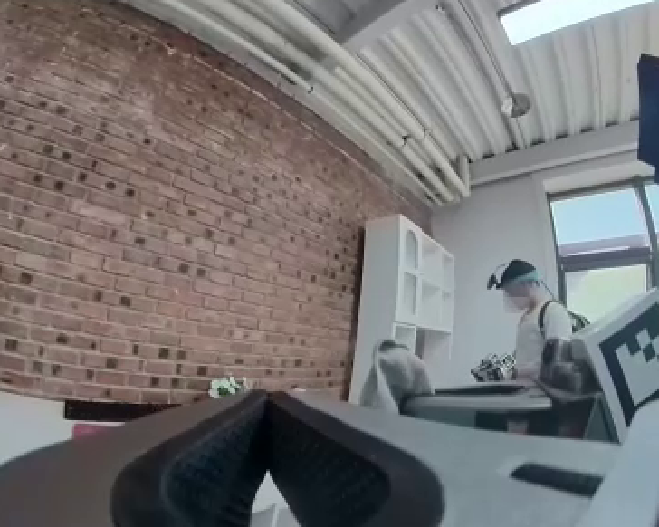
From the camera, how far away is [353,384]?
5.306 feet

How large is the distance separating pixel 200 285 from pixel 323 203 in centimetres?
93.8

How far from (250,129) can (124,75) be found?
2.218ft

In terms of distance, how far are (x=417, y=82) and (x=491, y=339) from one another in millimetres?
2173

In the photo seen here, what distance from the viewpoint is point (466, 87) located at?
186.3cm

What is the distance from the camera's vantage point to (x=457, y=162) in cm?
274.8

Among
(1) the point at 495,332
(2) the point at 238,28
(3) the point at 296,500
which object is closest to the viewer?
(3) the point at 296,500

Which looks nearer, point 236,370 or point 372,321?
point 236,370

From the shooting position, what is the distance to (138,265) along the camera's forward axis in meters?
0.853

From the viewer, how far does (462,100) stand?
201.9 cm

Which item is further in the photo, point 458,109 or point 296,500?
point 458,109

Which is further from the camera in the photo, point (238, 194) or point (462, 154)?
point (462, 154)

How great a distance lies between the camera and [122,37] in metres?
0.785

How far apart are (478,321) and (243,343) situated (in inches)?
84.53

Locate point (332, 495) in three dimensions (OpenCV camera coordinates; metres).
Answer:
(0.004, 0.071, 0.070)

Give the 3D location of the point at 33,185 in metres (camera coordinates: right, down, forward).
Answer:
(-0.980, -0.275, 0.564)

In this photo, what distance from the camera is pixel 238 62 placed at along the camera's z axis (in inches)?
50.59

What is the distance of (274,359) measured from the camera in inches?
51.23

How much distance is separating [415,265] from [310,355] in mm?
909

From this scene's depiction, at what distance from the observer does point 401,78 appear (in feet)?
6.002

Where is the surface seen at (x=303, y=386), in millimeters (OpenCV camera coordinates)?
(-126, 682, 1434)

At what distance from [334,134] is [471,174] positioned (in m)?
1.714

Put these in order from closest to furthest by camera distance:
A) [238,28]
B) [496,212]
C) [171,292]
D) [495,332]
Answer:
[171,292], [238,28], [495,332], [496,212]
